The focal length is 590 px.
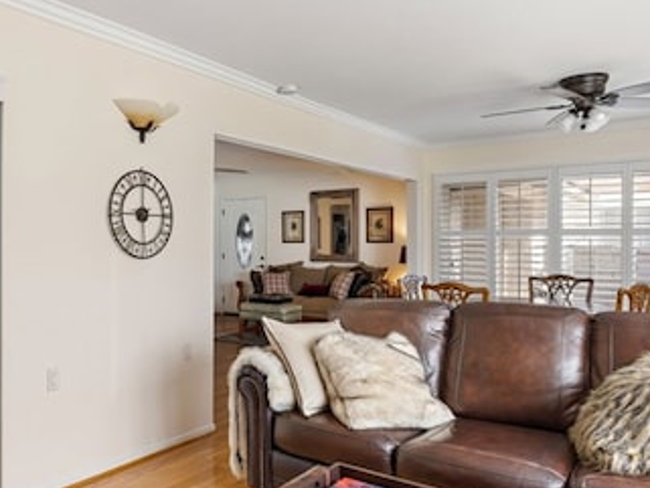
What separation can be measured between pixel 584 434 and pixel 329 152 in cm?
337

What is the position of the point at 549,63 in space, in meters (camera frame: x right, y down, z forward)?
(1.46, -1.20, 4.27)

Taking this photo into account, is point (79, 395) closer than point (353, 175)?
Yes

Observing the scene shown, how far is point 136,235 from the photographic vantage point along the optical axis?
3338 mm

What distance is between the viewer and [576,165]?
21.3ft

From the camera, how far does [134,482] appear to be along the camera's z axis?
3.07 m

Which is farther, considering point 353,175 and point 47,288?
point 353,175

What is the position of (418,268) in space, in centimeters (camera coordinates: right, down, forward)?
(105, 29, 724)

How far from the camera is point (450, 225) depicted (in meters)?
7.18

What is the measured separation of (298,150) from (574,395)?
2793 mm

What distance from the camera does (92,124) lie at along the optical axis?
3.06 m

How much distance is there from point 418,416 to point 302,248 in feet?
22.1

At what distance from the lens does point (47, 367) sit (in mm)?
2806

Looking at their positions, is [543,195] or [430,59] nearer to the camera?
[430,59]

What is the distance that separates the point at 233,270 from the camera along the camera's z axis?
10.0 m

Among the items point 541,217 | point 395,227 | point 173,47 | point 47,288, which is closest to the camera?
point 47,288

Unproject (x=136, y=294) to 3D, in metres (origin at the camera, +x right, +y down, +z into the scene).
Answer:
(-1.13, 0.30, 3.36)

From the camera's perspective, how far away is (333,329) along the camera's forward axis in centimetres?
317

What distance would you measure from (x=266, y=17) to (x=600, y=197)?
450 cm

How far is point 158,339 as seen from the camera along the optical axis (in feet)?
11.6

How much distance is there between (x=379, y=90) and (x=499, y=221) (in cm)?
275

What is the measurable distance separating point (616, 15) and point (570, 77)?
110 centimetres

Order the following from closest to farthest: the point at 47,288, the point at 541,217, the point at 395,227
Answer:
the point at 47,288 < the point at 541,217 < the point at 395,227
